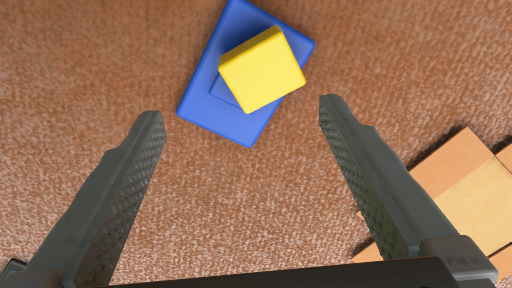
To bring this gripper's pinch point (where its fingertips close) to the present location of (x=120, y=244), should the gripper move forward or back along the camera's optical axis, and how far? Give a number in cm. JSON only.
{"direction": "back", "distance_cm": 6.4}

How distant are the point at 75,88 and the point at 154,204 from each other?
0.160 metres

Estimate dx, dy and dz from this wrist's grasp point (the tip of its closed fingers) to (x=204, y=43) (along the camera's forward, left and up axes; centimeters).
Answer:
(13.2, 4.1, 8.0)

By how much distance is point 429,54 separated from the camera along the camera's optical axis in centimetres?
31.5

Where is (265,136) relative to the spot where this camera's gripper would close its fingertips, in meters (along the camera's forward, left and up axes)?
(0.185, -0.018, -0.006)

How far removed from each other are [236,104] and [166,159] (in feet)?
0.364

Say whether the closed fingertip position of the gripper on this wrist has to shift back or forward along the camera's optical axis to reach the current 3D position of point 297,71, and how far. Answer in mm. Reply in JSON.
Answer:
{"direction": "forward", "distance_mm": 95}

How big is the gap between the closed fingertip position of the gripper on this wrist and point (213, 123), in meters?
0.165

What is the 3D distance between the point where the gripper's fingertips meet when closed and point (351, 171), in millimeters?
70

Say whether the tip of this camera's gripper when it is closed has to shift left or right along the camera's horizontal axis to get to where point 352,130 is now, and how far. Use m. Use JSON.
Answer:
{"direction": "right", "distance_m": 0.046}

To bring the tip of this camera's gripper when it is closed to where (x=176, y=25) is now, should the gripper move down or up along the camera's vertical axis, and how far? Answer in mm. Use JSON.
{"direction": "up", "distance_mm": 93}

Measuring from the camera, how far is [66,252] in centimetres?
8.3

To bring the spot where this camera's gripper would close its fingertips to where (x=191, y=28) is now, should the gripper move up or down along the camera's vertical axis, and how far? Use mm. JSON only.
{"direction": "up", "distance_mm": 91}

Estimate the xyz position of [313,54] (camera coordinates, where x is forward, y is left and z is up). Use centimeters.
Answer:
(30.9, -5.6, 8.7)

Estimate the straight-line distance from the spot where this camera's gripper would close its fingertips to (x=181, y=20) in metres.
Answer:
0.166

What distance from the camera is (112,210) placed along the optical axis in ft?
0.331

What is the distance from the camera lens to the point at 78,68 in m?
0.305

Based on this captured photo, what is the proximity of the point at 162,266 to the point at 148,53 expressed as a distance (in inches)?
11.77

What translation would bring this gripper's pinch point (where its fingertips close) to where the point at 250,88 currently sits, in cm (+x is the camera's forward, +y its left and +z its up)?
(10.0, -0.3, 3.2)

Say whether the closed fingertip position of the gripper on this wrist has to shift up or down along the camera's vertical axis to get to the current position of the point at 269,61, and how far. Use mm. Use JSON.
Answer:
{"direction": "up", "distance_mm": 52}
